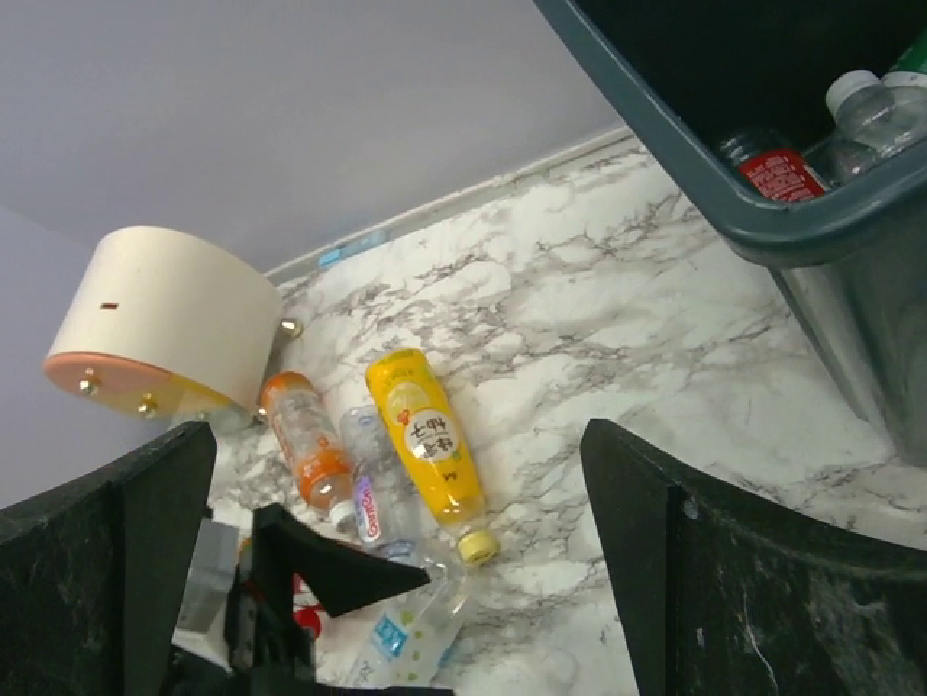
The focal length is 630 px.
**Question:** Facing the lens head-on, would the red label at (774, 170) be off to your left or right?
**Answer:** Left

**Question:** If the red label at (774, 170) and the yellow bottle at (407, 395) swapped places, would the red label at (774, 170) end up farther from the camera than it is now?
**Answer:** Yes

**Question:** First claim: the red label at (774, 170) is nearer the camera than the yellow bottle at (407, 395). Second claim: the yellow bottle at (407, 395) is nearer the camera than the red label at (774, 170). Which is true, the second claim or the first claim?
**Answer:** The first claim

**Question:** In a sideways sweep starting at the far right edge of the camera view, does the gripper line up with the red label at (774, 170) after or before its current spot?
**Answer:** Before

